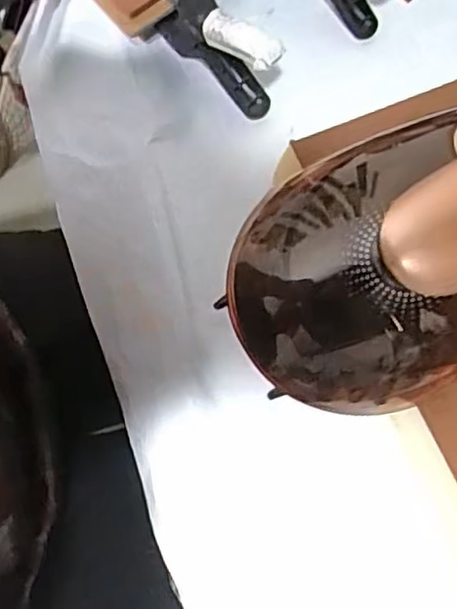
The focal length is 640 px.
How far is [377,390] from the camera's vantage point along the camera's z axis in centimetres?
27.4

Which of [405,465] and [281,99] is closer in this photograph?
[405,465]

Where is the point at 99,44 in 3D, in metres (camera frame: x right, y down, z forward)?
(-0.087, -0.175, 0.420)

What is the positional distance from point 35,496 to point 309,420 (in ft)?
0.62

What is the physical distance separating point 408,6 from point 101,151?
0.739ft

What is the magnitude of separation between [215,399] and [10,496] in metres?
0.15

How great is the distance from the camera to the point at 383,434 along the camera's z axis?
37.2 cm

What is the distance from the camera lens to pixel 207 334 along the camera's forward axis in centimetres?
38.2

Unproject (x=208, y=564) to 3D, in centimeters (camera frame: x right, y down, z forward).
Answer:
(-1.3, 15.6, 39.3)

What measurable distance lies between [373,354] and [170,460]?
0.17m

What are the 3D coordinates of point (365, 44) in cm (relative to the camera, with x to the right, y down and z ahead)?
(8.8, -17.1, 43.2)

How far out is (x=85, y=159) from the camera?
412 millimetres

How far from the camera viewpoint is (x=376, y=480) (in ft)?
1.23

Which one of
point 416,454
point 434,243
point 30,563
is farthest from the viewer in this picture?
point 30,563

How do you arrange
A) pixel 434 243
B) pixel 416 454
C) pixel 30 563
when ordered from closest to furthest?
pixel 434 243, pixel 416 454, pixel 30 563

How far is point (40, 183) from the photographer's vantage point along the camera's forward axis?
1.09 m

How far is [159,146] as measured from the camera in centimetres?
39.2

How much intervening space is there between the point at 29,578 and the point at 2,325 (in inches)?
6.54

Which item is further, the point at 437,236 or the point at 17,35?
the point at 17,35

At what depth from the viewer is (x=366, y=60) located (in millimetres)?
429

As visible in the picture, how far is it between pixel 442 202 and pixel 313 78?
255 mm

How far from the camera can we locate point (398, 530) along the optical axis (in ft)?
1.23
